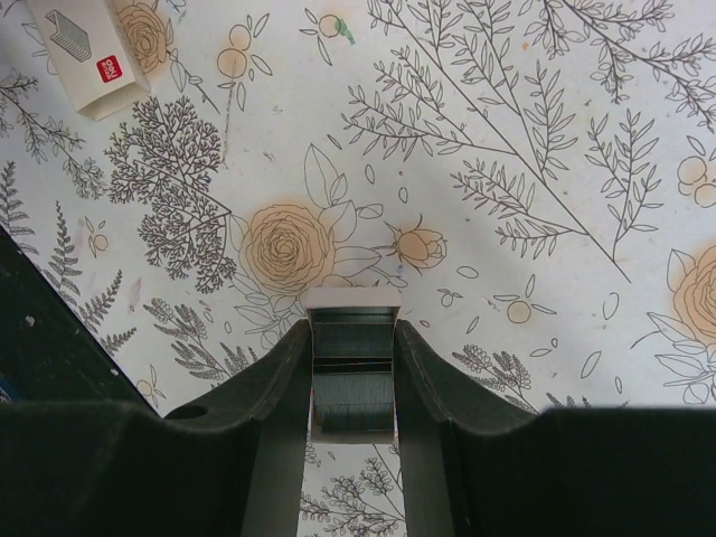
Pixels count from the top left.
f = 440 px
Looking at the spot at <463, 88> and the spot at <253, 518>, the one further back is the spot at <463, 88>.
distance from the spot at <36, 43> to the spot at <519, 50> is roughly 20.1 centimeters
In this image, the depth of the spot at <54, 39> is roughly 17.0 centimeters.
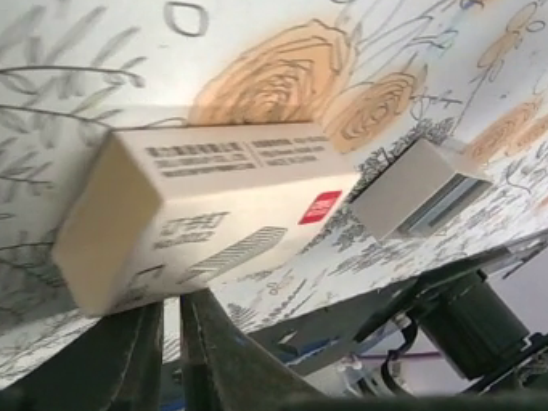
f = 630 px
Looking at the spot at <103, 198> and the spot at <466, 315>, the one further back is the spot at <466, 315>.
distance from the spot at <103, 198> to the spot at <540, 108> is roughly 19.7 centimeters
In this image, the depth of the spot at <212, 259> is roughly 11.6 centimeters.
